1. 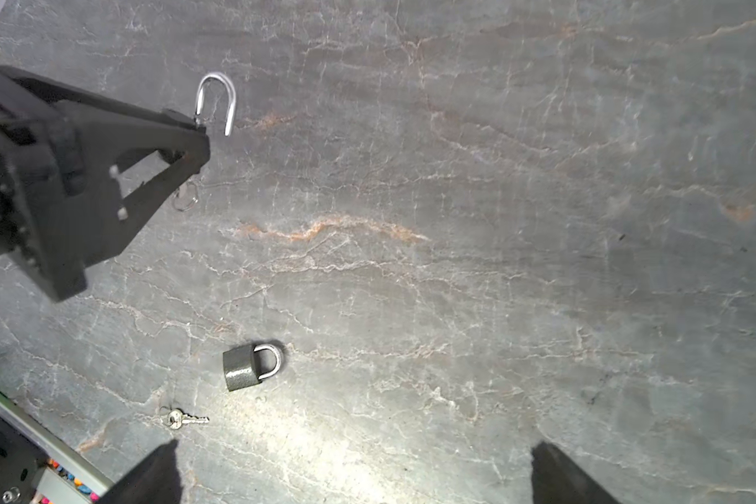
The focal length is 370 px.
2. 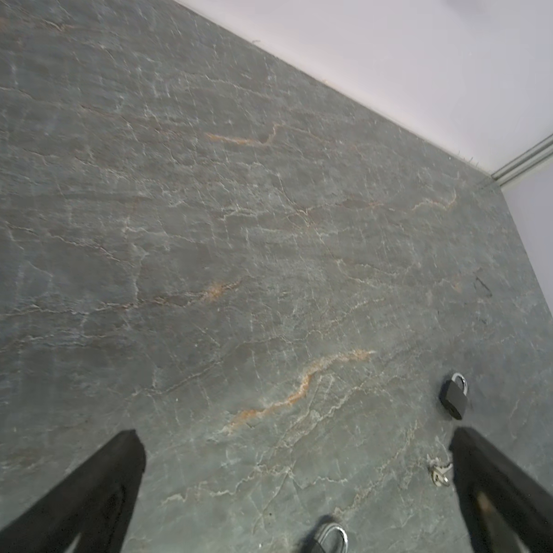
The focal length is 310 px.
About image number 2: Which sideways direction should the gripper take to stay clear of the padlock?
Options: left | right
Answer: left
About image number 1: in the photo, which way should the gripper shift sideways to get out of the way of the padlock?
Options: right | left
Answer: right
